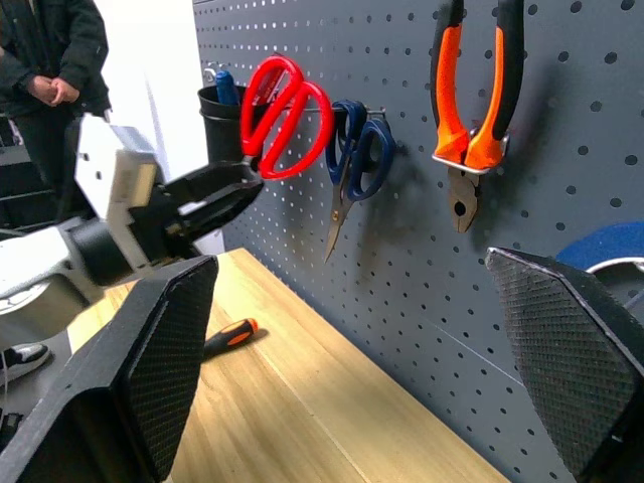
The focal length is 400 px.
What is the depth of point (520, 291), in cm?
9.0
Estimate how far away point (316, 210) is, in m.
0.495
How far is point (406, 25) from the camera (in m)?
0.300
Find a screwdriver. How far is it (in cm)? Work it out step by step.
Location: (226, 335)
Edge pixels: (224, 327), (234, 349)
Size in the image = √((234 - 224)² + (349 - 327)²) = 24 px
Actual size ≈ 3.0 cm
Depth = focal length · actual size / size in the image = 400 · 3.0 / 24 = 50.0 cm
